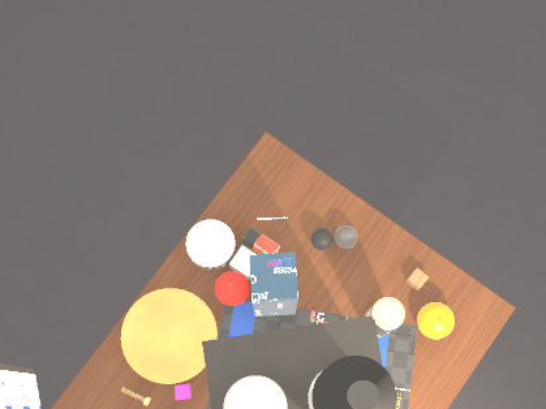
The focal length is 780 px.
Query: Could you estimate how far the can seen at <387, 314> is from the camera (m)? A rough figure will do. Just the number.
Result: 1.2
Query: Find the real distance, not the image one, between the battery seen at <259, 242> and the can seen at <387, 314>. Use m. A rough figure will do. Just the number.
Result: 0.3
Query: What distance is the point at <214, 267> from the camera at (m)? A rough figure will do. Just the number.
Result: 1.4
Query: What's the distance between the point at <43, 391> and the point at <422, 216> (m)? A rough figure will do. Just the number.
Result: 1.1
